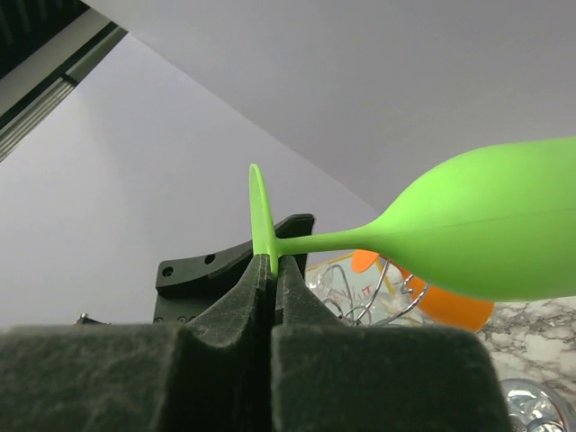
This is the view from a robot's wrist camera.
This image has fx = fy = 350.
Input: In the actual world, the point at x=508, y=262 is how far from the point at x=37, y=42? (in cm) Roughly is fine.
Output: Looks like 321 cm.
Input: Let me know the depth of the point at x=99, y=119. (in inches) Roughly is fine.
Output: Looks like 32 in.
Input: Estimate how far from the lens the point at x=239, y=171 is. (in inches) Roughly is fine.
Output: Its depth is about 37 in.
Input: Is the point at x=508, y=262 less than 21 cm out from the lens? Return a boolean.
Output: true
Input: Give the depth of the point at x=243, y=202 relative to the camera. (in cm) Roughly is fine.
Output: Approximately 92 cm.
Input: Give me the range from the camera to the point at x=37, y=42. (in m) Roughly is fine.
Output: Roughly 2.43 m from the viewpoint.
